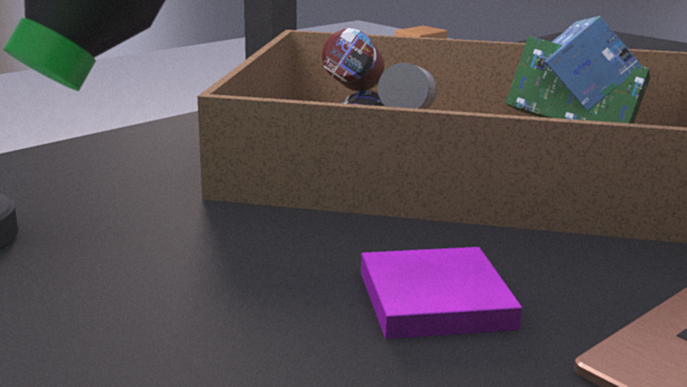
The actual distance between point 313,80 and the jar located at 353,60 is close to 11.6 inches.
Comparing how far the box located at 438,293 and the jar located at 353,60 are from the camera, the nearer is the box.
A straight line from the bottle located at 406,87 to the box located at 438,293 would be 12.4 inches long.
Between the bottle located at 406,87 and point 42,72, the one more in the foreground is point 42,72.
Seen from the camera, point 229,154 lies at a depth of 34.3 inches.
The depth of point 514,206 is 32.9 inches.
